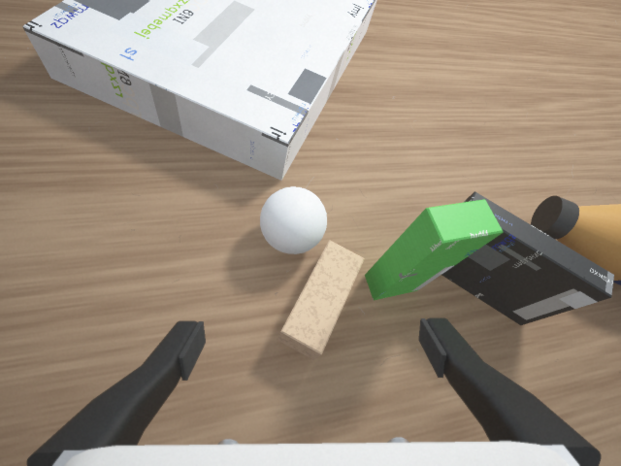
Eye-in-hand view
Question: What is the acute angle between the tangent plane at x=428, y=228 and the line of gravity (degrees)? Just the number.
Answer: 0

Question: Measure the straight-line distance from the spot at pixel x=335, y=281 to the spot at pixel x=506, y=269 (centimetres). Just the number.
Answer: 10.4

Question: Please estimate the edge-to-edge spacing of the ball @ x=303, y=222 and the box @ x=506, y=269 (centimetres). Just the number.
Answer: 7.0

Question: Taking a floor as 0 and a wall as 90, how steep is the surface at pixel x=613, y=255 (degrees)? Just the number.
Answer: 70

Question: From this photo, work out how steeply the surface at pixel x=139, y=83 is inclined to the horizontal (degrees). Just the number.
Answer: 89

